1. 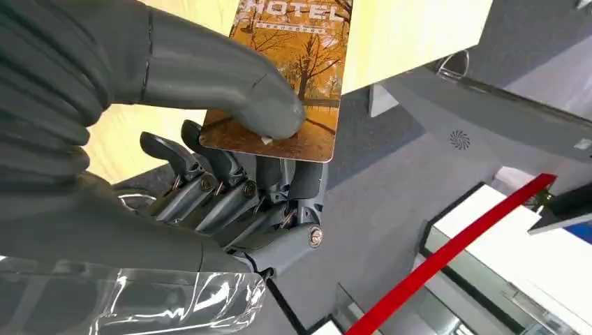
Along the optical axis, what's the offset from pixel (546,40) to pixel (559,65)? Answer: 0.48 meters.
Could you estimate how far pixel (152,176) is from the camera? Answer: 1.16 meters.
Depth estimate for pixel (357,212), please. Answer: 2.19 meters.
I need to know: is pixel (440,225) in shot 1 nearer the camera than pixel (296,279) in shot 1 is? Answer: No.
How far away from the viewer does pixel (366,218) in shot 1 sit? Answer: 2.32 meters.
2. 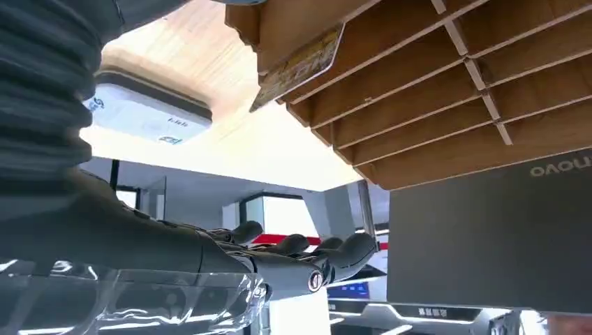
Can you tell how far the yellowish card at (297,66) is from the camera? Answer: 0.16 meters.
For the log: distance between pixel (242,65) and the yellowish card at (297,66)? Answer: 0.17 meters.
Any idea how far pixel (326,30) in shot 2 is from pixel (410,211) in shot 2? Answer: 0.25 meters.
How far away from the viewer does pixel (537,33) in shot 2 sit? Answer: 0.15 meters.
